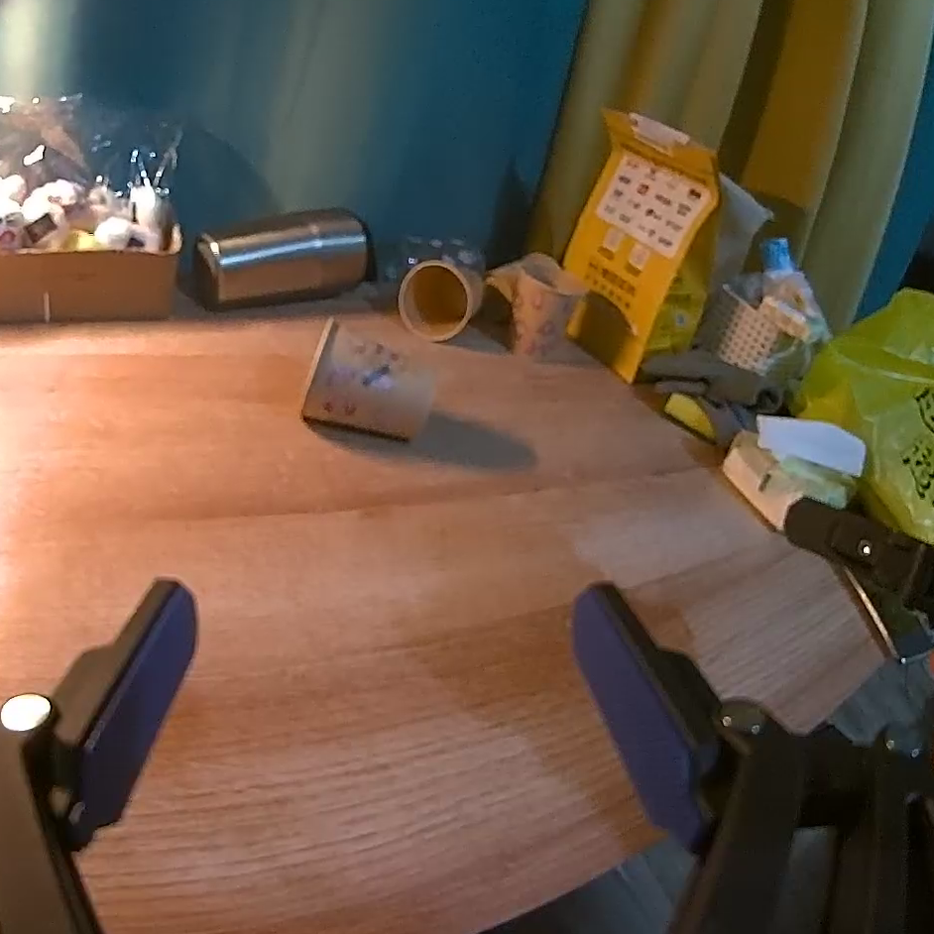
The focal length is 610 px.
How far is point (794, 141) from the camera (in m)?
0.592
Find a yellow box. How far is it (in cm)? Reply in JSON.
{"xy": [655, 194], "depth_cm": 53.8}
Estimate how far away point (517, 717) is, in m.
0.269
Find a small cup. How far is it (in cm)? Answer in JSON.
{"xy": [363, 383], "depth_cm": 39.0}
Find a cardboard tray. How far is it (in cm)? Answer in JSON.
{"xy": [22, 285], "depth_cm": 41.5}
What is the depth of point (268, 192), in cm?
59.5
